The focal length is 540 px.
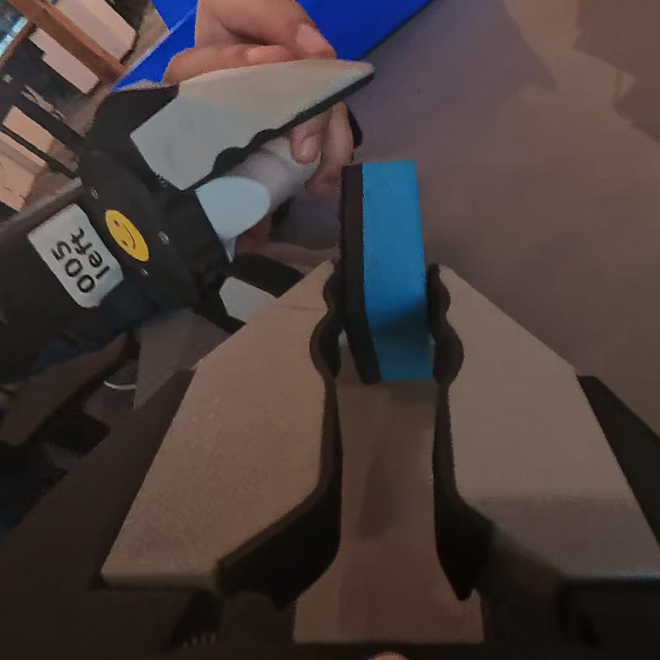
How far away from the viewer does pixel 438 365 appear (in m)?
0.11

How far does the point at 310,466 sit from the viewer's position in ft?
0.26

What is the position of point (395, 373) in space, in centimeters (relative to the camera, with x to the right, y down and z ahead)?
(2.0, 1.2, 14.9)

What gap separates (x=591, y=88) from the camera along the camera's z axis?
23.8cm

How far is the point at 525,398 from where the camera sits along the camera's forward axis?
0.09 metres

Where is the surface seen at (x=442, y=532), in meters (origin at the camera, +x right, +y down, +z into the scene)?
(0.017, 0.029, 0.076)

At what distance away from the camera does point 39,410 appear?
621 millimetres

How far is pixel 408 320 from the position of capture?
0.13 m

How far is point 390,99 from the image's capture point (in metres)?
0.35

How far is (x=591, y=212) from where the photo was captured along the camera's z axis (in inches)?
8.12

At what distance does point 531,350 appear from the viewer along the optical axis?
0.10 m
